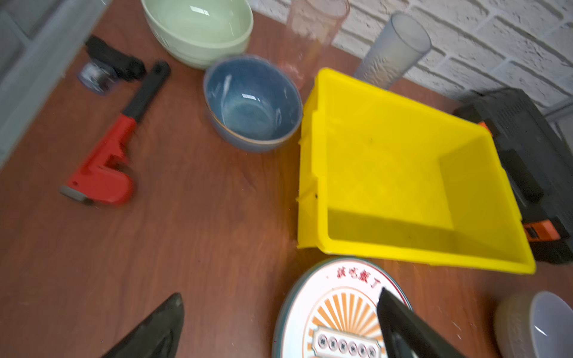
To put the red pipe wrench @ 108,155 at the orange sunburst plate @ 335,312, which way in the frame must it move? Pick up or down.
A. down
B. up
A
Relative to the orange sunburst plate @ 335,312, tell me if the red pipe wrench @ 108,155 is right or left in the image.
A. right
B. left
B
